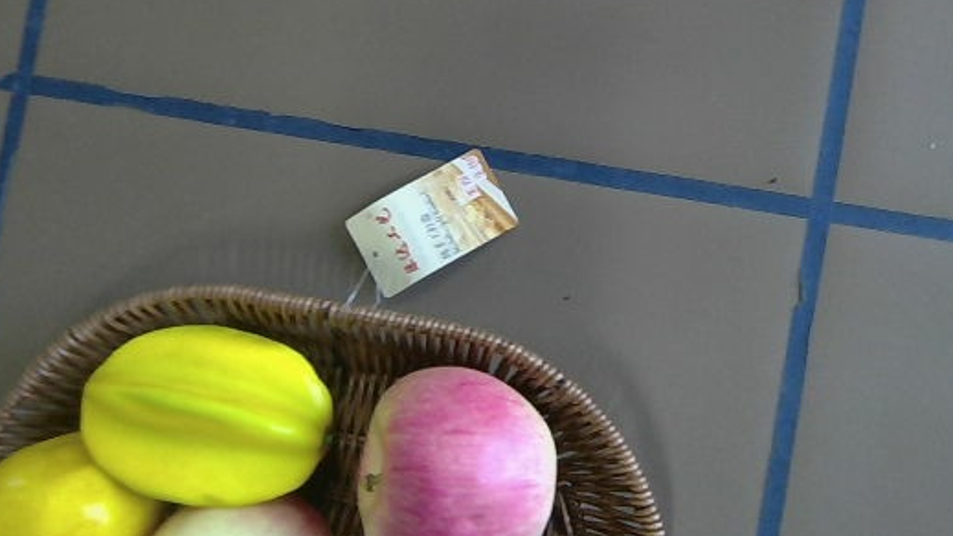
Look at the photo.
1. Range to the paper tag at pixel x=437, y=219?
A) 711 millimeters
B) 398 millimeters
B)
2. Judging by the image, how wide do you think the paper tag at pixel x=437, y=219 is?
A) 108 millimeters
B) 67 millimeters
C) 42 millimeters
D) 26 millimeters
C)
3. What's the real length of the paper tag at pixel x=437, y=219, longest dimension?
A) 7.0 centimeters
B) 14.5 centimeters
A)
